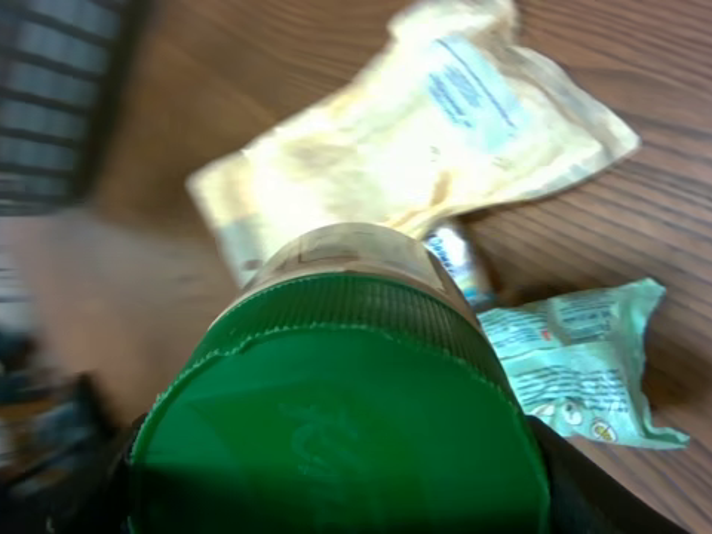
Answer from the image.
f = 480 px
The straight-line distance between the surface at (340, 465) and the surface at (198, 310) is 0.389 m.
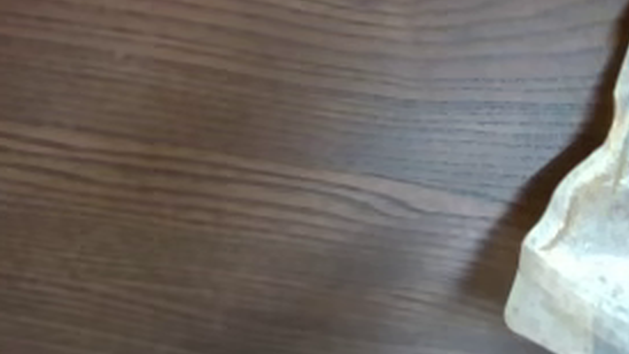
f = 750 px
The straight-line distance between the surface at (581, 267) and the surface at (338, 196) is 0.123 m.
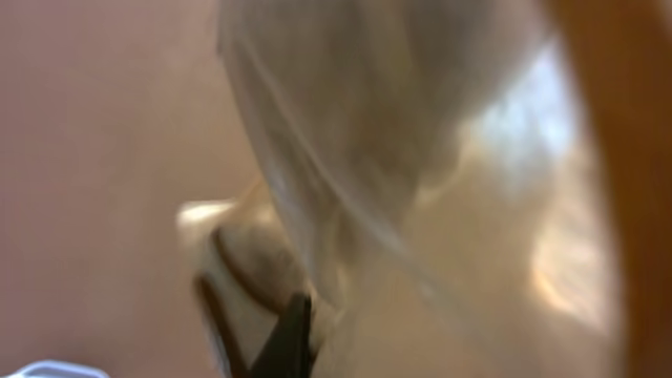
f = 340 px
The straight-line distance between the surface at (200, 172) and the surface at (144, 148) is 0.053 m.
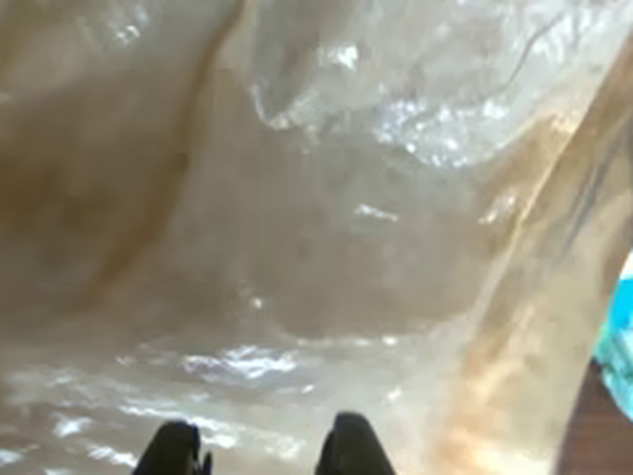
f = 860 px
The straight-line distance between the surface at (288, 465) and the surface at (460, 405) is 0.032 m.
